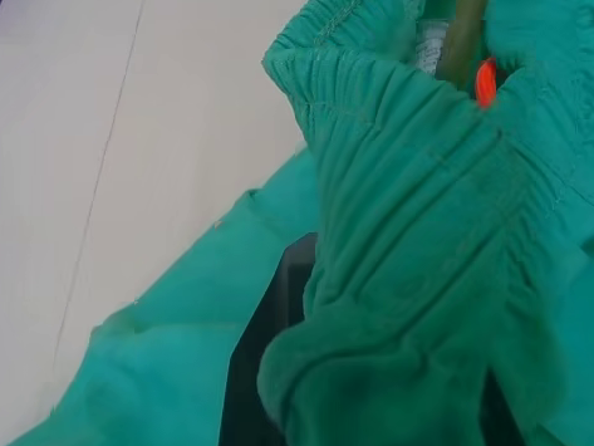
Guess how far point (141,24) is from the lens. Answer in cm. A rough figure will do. 29 cm.
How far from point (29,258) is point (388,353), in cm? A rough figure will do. 25 cm.
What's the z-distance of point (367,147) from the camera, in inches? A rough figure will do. 3 in.
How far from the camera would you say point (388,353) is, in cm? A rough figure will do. 6 cm.
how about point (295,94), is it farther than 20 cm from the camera No.
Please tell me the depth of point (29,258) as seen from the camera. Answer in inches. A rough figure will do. 10 in.
